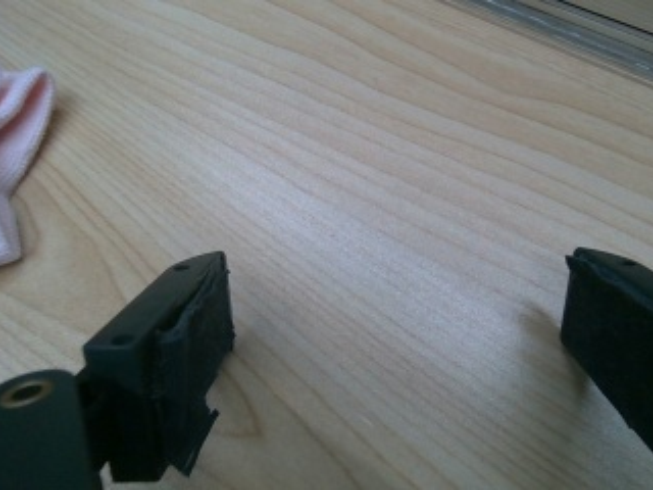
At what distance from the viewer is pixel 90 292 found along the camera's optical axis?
113mm

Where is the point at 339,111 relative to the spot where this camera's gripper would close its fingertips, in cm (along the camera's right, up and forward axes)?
(-1.3, 4.8, 2.7)

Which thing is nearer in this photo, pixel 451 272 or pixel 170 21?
pixel 451 272

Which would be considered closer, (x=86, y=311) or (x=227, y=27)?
(x=86, y=311)

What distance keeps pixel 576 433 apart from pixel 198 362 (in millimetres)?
77

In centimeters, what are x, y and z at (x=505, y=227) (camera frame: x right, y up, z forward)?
(4.7, 0.5, 11.4)

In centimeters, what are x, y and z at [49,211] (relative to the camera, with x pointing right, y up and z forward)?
(-7.5, 0.9, 12.6)

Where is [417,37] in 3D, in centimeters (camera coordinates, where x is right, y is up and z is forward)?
(3.2, 7.3, 15.3)

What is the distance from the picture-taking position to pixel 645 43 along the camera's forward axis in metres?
0.143

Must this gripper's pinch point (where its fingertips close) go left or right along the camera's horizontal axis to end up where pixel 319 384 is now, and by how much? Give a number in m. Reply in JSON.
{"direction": "left", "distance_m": 0.019}

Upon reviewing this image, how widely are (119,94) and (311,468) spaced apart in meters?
0.127

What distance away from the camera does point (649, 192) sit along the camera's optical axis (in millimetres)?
116

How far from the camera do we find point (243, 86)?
5.75 inches

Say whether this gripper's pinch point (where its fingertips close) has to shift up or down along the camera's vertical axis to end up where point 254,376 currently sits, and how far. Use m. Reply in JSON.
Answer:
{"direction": "down", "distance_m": 0.023}

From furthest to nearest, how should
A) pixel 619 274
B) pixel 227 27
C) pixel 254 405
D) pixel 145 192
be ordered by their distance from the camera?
pixel 227 27
pixel 145 192
pixel 254 405
pixel 619 274

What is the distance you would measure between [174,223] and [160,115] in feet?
0.137

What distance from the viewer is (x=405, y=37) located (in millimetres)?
154

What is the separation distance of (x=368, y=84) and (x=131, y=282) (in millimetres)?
92

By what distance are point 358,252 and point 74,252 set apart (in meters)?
0.073

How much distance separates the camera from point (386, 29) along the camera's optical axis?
0.157 meters

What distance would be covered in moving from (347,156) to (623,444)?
9.7cm

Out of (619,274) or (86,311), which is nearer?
(619,274)

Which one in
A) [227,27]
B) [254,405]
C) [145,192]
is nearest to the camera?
[254,405]

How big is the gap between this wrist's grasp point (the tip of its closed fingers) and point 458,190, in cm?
3.0

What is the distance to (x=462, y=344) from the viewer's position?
0.100 metres

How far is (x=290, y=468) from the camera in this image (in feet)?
0.296

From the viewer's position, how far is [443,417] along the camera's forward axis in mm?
93
